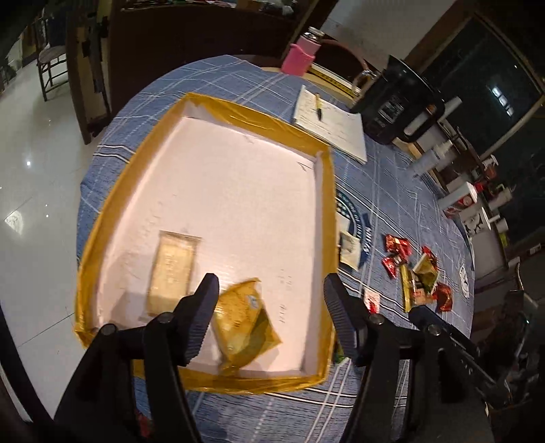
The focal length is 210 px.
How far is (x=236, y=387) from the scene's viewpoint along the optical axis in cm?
12.6

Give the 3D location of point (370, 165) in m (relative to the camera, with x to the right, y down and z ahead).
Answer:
(0.216, -0.130, 0.407)

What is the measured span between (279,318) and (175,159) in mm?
218

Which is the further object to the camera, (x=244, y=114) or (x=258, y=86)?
(x=258, y=86)

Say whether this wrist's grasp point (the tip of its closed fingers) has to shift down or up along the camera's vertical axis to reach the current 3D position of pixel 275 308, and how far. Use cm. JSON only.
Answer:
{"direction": "down", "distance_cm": 5.1}

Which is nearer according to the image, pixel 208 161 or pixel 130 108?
pixel 208 161

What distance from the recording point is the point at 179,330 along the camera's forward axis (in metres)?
0.070

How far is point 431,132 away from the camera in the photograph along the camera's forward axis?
111.3 centimetres

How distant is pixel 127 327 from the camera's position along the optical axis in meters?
0.139

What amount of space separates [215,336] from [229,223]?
0.387ft

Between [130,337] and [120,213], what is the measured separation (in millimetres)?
153

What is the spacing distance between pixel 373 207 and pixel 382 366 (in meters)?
0.342

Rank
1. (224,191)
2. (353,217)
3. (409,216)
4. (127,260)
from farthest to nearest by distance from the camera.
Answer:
(409,216) > (353,217) > (224,191) > (127,260)

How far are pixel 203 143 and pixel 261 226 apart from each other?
136 millimetres

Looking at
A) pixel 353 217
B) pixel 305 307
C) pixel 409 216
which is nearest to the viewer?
pixel 305 307

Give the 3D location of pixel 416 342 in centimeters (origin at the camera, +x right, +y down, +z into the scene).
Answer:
(6.1, 4.9, 6.1)

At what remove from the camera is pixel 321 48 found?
1267 millimetres

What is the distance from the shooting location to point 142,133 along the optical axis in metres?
0.228

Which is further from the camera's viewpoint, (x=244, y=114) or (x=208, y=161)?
(x=244, y=114)

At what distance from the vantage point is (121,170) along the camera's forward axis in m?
0.197

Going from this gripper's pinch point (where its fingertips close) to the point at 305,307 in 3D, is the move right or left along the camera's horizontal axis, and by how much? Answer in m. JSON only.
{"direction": "right", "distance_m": 0.038}

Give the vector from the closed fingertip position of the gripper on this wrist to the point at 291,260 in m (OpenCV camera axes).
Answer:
(0.024, 0.006, 0.105)

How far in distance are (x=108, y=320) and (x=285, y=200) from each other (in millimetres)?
244

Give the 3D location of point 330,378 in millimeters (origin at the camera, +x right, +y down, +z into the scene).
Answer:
(70, 180, 191)

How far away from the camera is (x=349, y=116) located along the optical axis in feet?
1.499

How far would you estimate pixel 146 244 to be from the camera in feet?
0.584

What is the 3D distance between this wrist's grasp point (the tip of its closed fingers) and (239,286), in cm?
5.4
